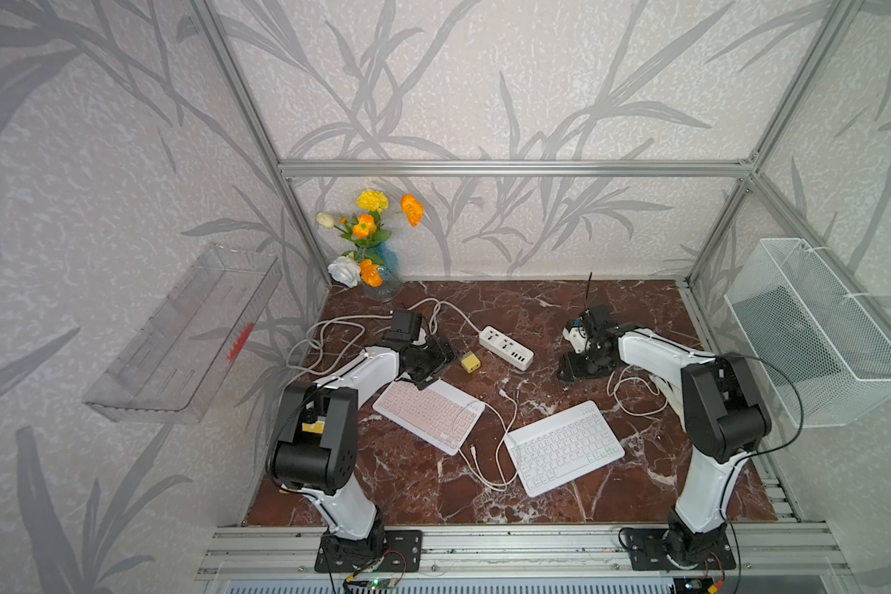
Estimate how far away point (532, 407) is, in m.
0.95
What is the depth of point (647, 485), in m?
0.83
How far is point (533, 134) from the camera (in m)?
0.92
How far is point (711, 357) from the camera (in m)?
0.56
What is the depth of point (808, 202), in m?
0.83
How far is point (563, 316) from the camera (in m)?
1.15
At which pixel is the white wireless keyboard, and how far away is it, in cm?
(557, 449), 87.8 cm
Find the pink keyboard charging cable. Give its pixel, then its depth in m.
(500, 489), 0.821 m
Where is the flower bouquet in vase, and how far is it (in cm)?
(372, 266), 90.1 cm
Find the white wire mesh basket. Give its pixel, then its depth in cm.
(843, 373), 60.3 cm
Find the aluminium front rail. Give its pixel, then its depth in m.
(229, 551), 0.766 m
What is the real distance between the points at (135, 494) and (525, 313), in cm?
90.1
